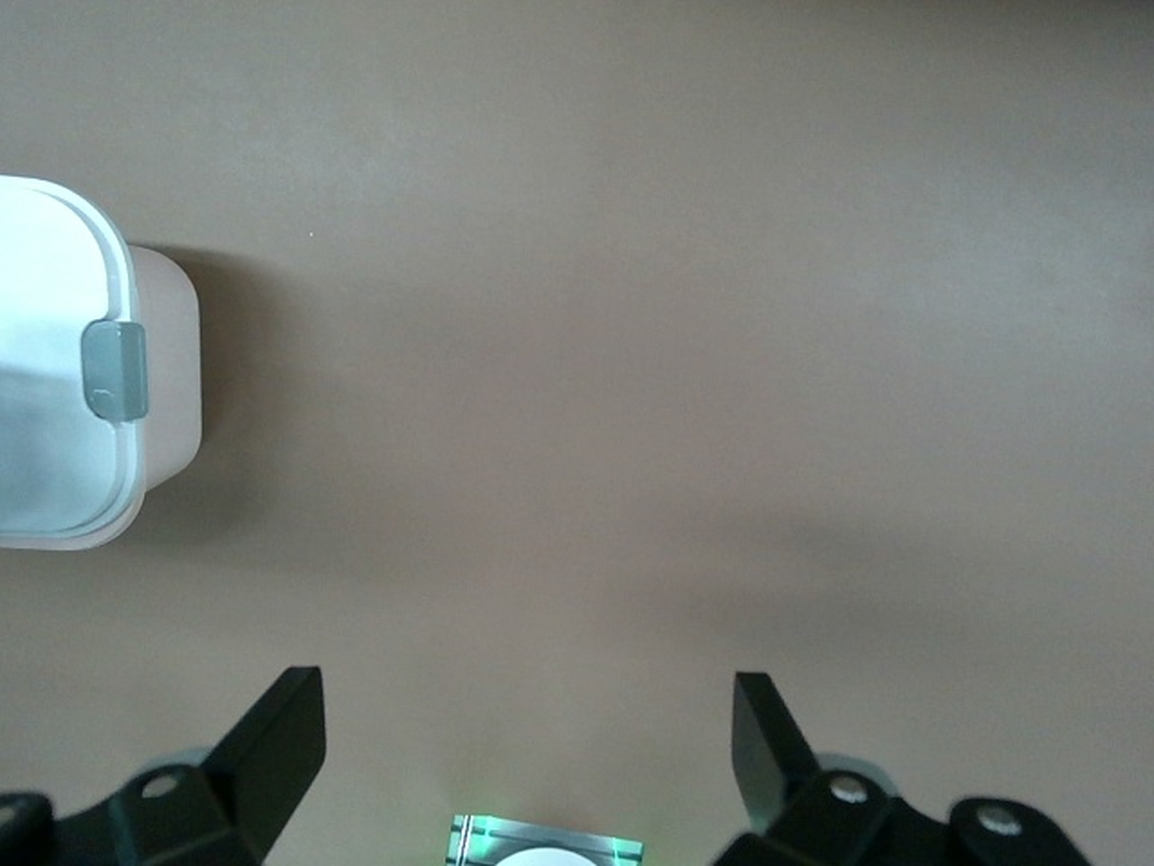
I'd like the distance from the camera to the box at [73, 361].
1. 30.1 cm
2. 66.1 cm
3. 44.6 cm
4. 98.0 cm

3

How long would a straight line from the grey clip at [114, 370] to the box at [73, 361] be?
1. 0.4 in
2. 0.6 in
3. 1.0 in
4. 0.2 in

3

